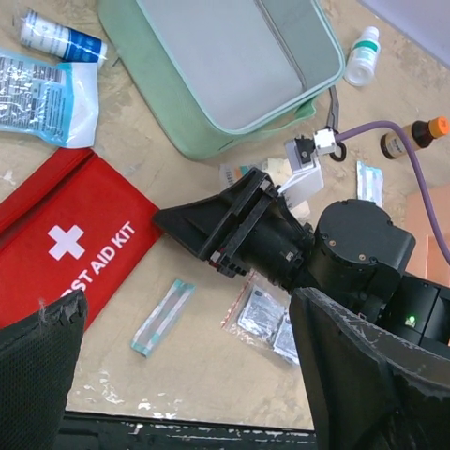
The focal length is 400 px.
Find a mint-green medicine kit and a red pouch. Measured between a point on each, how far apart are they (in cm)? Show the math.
Mint-green medicine kit: at (232, 61), depth ≈ 52.9 cm
Red pouch: at (64, 239), depth ≈ 38.2 cm
Difference in the image plane ≈ 28.4 cm
Depth difference = 52.9 - 38.2 = 14.7 cm
Distance = √(difference in the image plane² + depth difference²) = √(28.4² + 14.7²) = 32.0 cm
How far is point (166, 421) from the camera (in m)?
0.418
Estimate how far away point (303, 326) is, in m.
0.141
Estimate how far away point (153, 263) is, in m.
0.439
